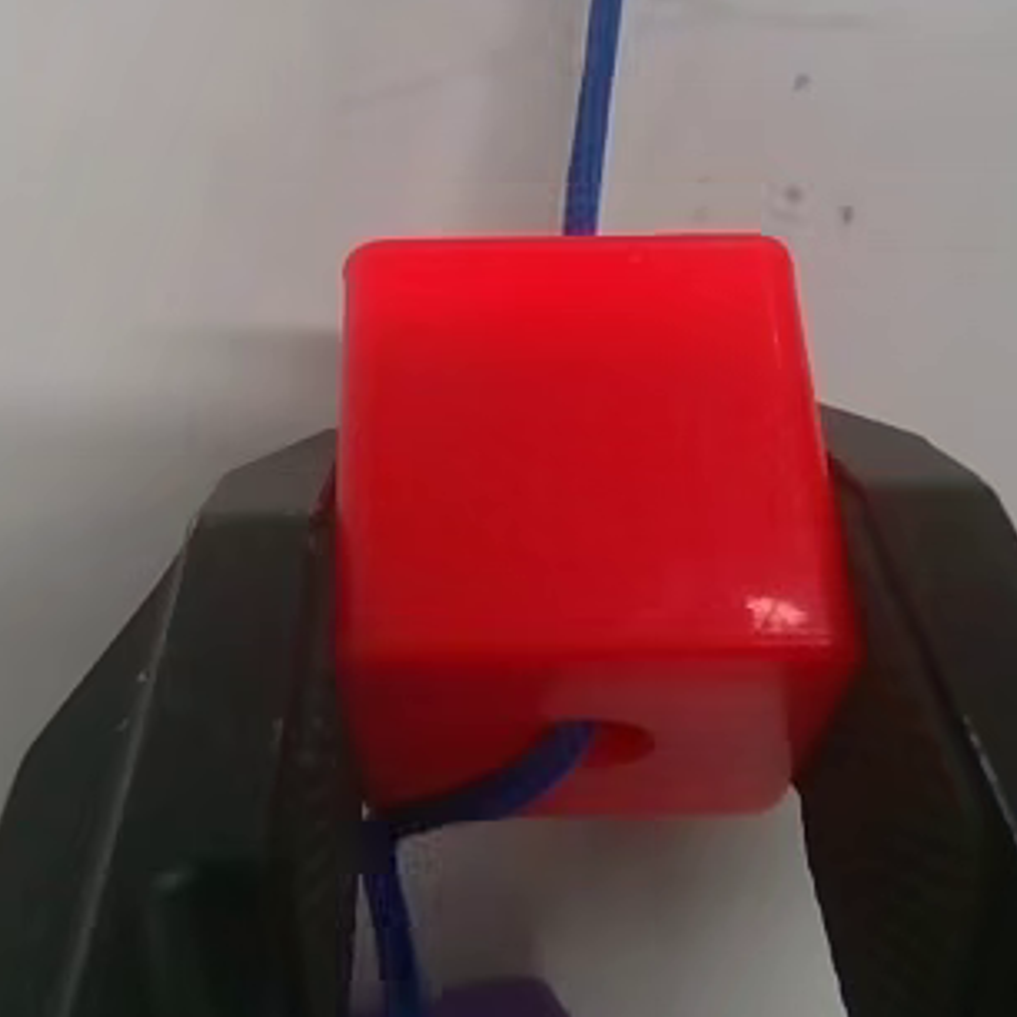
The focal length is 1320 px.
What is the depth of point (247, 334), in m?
0.113
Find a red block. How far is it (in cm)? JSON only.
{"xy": [583, 513], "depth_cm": 7.5}
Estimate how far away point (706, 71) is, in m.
0.120
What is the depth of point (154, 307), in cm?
11.3
